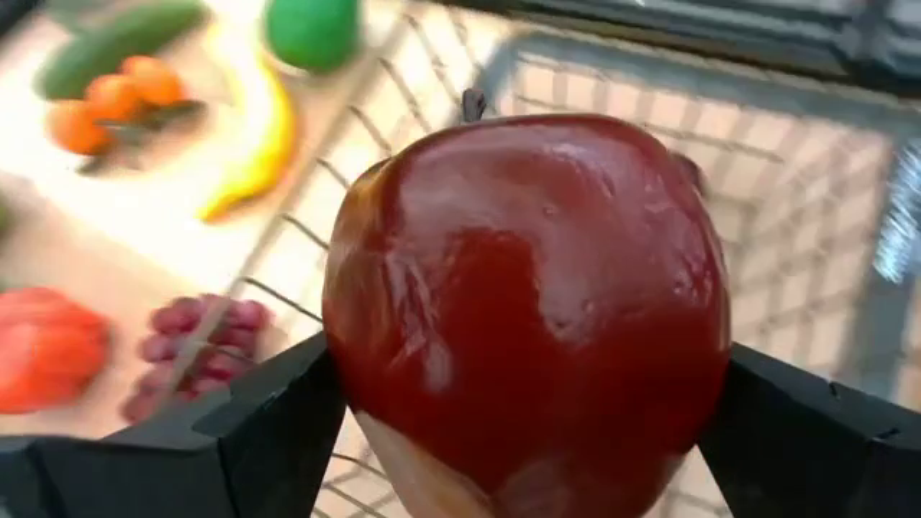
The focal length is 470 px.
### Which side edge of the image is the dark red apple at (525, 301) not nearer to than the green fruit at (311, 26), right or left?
left

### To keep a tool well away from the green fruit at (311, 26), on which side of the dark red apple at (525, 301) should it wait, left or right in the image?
right

